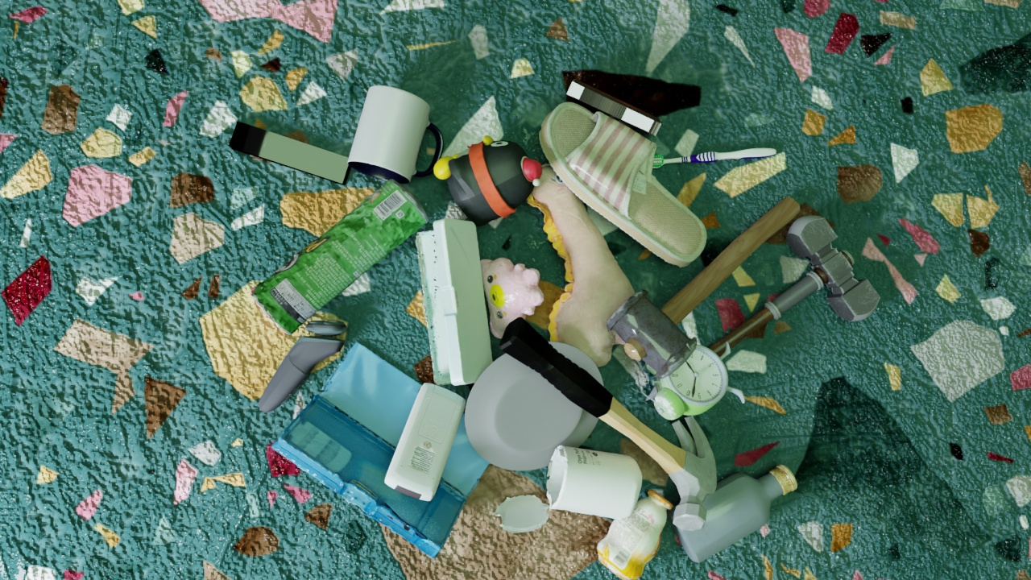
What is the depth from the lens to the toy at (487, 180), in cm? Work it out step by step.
Opposite edges: (466, 217), (540, 163)
Real size across the line of sight ≈ 11.2 cm
Size in pixels = √((540 - 466)² + (217 - 163)²) = 92 px
Focal length ≈ 740 px
Depth = focal length · real size / size in pixels = 740 · 11.2 / 92 = 90.1 cm
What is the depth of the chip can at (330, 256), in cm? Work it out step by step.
Opposite edges: (268, 314), (412, 196)
Real size across the line of sight ≈ 22.8 cm
Size in pixels = √((412 - 268)² + (314 - 196)²) = 186 px
Depth = focal length · real size / size in pixels = 740 · 22.8 / 186 = 90.7 cm
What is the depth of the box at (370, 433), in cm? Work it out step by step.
Opposite edges: (314, 396), (466, 500)
Real size across the line of sight ≈ 22.4 cm
Size in pixels = √((466 - 314)² + (500 - 396)²) = 184 px
Depth = focal length · real size / size in pixels = 740 · 22.4 / 184 = 90.1 cm
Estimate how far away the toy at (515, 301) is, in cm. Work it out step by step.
Opposite edges: (500, 257), (500, 338)
Real size across the line of sight ≈ 9.9 cm
Size in pixels = 338 - 257 = 81 px
Depth = focal length · real size / size in pixels = 740 · 9.9 / 81 = 90.4 cm
